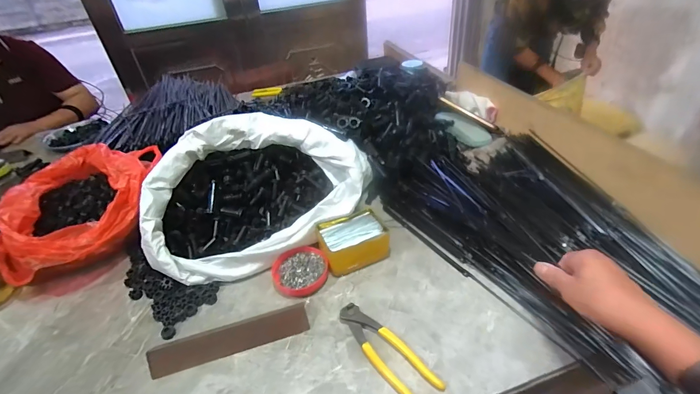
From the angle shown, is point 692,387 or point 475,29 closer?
point 692,387

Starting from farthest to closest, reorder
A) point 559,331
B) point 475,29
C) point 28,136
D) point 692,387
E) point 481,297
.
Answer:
point 475,29 > point 28,136 > point 481,297 > point 559,331 > point 692,387

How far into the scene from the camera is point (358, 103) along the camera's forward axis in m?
0.793

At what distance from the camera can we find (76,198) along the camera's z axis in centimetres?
69.2

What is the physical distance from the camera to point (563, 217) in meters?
0.568

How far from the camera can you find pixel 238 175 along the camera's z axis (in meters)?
0.666

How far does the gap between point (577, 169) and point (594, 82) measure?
2087 mm

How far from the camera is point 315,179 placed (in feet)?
2.090

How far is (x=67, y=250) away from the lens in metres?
0.579

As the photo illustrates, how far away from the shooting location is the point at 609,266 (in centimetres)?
37.7

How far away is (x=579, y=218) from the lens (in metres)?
0.564

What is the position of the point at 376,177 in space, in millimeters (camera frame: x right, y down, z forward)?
(57, -42, 737)

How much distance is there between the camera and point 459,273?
561mm

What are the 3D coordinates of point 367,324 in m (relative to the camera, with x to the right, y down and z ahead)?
(0.025, 0.183, 0.502)

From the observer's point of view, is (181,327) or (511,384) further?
(181,327)

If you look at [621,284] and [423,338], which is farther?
[423,338]

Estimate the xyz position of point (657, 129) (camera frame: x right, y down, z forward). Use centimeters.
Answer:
(172.6, -37.7, 195.9)

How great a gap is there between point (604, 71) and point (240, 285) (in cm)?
256.0

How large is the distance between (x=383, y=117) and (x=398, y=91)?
0.110m

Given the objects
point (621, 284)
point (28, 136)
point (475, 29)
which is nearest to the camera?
point (621, 284)

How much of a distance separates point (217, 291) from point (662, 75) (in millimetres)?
2437

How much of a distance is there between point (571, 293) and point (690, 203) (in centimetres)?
26.8

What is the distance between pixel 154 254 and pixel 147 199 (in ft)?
0.298
